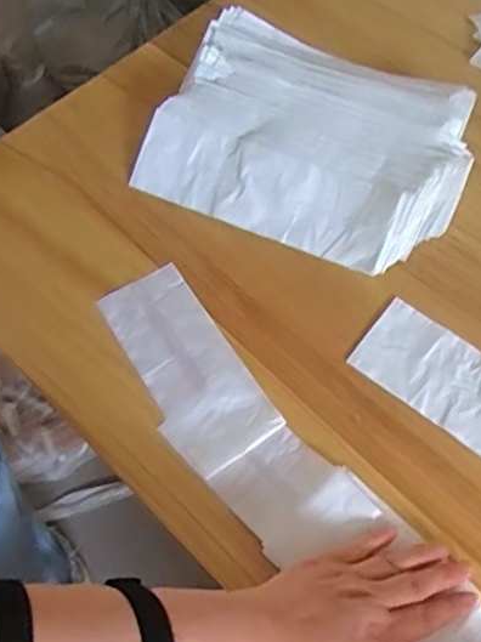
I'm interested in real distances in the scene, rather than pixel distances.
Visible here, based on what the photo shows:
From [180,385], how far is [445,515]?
0.228 metres

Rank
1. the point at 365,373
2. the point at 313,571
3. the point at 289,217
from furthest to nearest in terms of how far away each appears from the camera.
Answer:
the point at 289,217, the point at 365,373, the point at 313,571

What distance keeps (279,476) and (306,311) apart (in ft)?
0.511

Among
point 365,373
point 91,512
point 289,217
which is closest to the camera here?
point 365,373

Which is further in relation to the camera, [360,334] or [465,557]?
[360,334]

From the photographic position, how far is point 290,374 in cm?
59.8

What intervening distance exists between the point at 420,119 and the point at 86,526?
2.392 feet

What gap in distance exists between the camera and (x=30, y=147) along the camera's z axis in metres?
0.699

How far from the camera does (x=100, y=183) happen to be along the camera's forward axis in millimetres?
686

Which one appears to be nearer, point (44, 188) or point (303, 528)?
point (303, 528)

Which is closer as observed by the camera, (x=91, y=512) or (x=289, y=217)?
(x=289, y=217)

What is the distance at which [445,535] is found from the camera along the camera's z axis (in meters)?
0.529

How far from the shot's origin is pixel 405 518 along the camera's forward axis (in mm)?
532

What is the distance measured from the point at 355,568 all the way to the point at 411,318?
226 millimetres

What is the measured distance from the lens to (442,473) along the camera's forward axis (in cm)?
55.3

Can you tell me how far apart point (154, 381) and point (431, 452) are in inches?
9.02

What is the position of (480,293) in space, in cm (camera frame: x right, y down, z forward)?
(22.1, -2.6, 65.7)

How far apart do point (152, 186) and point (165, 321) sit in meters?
0.147

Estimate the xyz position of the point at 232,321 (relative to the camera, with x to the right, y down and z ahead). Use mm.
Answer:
(-7, 0, 628)

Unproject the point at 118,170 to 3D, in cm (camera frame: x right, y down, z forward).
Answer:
(-12.3, -15.2, 69.5)

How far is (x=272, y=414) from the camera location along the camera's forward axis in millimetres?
574

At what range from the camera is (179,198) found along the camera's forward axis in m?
0.673

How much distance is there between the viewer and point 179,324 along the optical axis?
0.611 m
